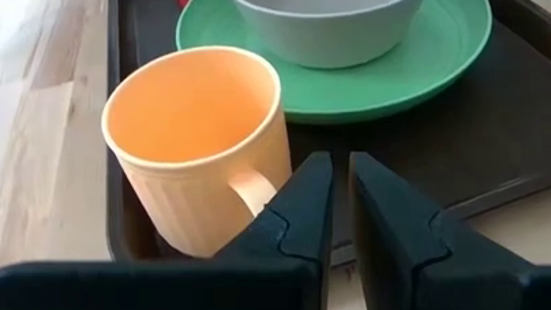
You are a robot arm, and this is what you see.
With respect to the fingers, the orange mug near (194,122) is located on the left.
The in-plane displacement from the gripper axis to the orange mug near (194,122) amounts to 7.5 cm to the left and 4.6 cm down.
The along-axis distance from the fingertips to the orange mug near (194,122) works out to 14.4 cm.
